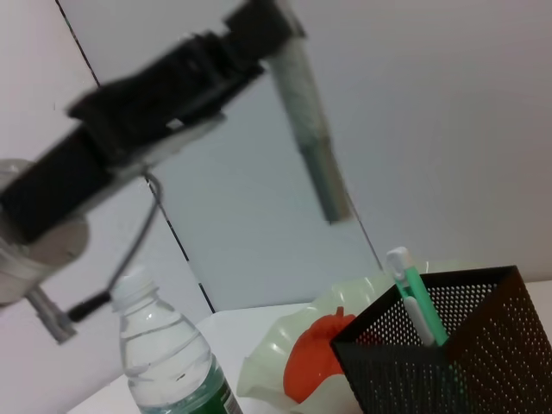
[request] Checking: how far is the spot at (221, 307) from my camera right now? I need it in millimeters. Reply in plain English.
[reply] Estimated at 894 millimetres.
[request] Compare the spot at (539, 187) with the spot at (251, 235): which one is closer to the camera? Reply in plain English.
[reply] The spot at (539, 187), it seems.
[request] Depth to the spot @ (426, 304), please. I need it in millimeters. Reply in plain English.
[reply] About 287 millimetres from the camera.
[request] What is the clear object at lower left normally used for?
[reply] It is normally used for holding drinks such as water.
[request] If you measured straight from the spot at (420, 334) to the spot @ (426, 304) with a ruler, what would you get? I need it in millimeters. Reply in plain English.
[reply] Just about 18 millimetres.
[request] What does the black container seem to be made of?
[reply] Perforated or mesh metal
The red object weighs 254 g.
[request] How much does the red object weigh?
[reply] 254 g
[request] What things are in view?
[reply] A clear bottle, a black mesh basket holding green and white stick-like items, a red object on a pale green ruffled item, pale wall panels and blurry black and white gripper parts are in view.
